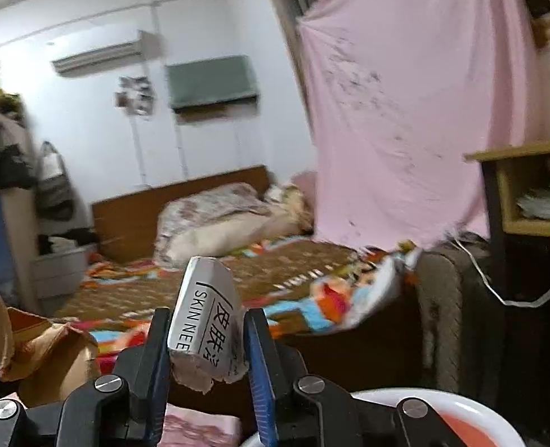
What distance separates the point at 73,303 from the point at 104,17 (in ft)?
8.19

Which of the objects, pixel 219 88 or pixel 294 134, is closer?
pixel 294 134

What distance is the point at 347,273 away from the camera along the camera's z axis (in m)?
1.07

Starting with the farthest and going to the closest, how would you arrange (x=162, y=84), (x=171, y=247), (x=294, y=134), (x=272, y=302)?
(x=162, y=84), (x=294, y=134), (x=171, y=247), (x=272, y=302)

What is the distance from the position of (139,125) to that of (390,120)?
6.529 ft

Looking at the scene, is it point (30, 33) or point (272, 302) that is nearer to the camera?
point (272, 302)

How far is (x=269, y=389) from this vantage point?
0.08 meters

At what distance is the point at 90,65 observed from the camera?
2.38 meters

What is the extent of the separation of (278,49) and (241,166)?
39.91 inches

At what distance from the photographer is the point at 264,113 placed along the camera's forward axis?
2671 millimetres

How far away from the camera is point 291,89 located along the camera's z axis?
209.7 cm

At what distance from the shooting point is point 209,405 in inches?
26.10

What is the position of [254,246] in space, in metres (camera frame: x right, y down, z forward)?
(-0.121, 0.140, 2.091)

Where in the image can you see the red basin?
(477, 422)

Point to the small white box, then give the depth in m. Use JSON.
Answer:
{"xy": [204, 318], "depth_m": 0.105}

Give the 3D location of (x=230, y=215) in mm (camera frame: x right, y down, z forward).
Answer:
(-278, -51, 2169)

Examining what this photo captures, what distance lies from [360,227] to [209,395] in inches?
44.38

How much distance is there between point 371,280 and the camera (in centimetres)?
92.5

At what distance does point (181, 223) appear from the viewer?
7.149 ft
